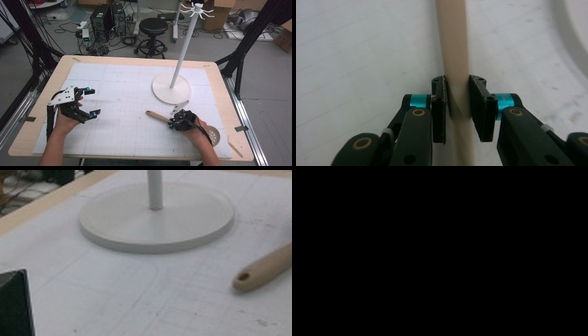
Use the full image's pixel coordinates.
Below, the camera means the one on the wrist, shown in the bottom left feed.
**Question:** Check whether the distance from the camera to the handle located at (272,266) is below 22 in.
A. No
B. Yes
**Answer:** B. Yes

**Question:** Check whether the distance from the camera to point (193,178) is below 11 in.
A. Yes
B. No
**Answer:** B. No

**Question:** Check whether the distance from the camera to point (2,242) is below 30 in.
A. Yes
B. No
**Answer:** A. Yes

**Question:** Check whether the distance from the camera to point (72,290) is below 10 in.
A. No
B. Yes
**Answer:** A. No

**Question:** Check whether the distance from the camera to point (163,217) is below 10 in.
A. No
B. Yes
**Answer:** A. No

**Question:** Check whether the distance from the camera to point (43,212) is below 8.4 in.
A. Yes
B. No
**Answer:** B. No

